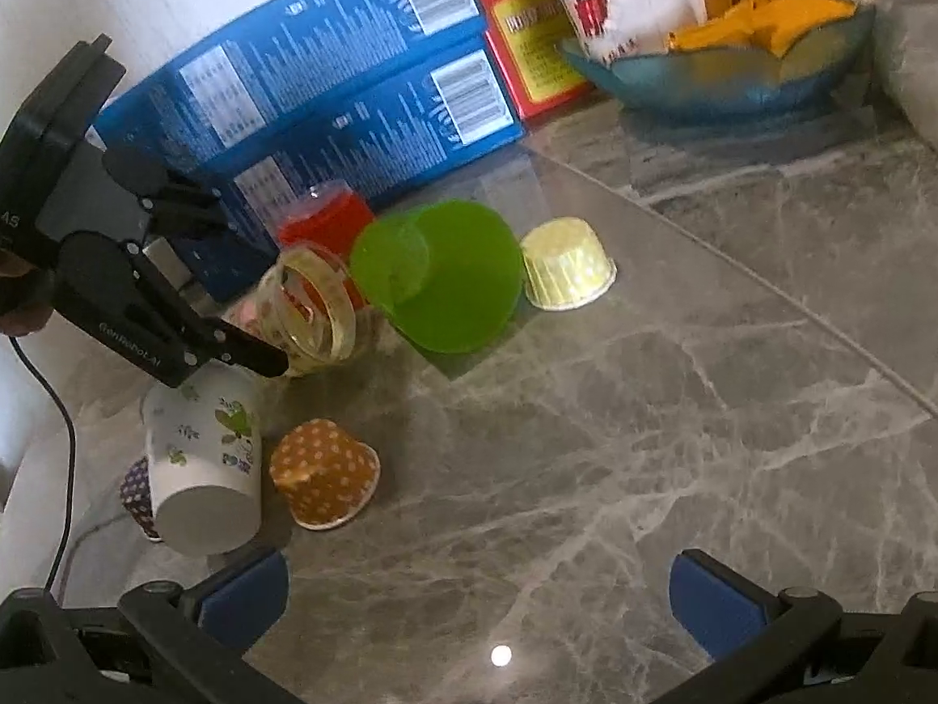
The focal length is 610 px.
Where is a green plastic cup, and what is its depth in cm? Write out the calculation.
Pixel: (444, 267)
Opposite edges: (390, 215), (504, 326)
Apparent span = √((504 − 390)² + (326 − 215)²) = 159 px
Real span ≈ 8.0 cm
Depth = focal length × real span ÷ apparent span = 610 × 8.0 ÷ 159 = 30.7 cm
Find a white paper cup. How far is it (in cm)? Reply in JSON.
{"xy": [201, 428], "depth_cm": 25.4}
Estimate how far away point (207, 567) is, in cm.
27.5
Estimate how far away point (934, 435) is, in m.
0.171
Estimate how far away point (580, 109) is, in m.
0.480
